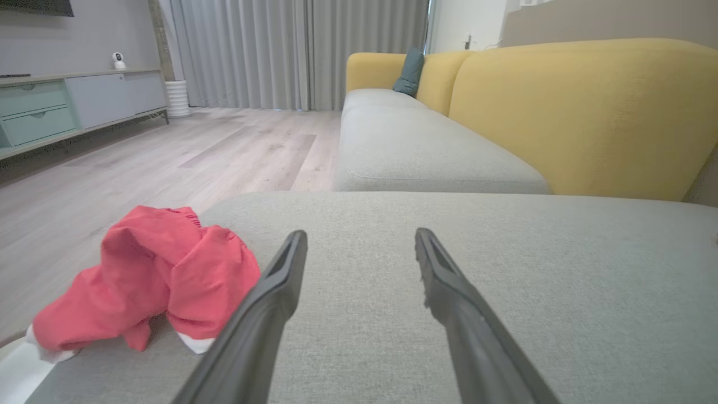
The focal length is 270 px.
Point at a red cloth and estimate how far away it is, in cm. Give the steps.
Pixel: (178, 268)
Edge pixels: (101, 258), (196, 339)
Apparent size = √((196 - 101)² + (339 - 258)²) = 125 px
Actual size ≈ 9.2 cm
Distance from the camera = focal length × actual size / apparent size = 270 × 9.2 / 125 = 19.9 cm
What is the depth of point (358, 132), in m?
1.000
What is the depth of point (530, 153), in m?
0.843
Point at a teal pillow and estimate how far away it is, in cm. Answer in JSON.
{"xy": [407, 83], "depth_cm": 235.0}
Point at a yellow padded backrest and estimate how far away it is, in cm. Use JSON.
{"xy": [597, 107], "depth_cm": 61.7}
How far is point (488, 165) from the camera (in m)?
0.726
